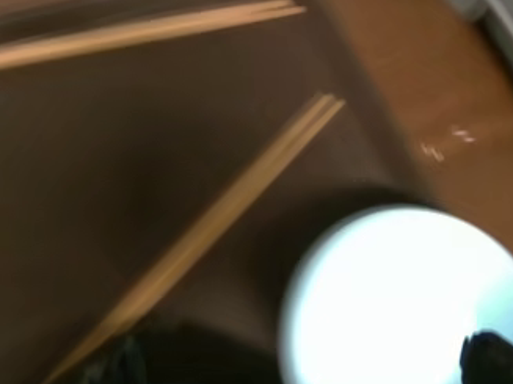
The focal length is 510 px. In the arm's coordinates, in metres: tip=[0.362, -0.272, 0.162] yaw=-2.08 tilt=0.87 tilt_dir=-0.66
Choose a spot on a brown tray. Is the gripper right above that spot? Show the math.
Brown tray: at (3, 185)
Going straight down, the gripper lands at: (238, 381)
Error right in the image ≈ -0.127 m
Error up in the image ≈ 0.092 m
Image right, in the arm's axes = (cos(yaw), sin(yaw)) = (cos(-2.08), sin(-2.08)) = (-0.487, -0.873)
Image up, in the arm's axes = (-sin(yaw), cos(yaw)) = (0.873, -0.487)
Move = error right · image right + error up · image up = -0.127 · (-0.487, -0.873) + 0.092 · (0.873, -0.487) = (0.142, 0.066) m
Target = tip + move = (0.362, -0.272) + (0.142, 0.066) = (0.504, -0.206) m
Distance to move = √(0.142² + 0.066²) = 0.157 m
Lined up (within 0.02 m)? 0.157 ≥ 0.02, so no
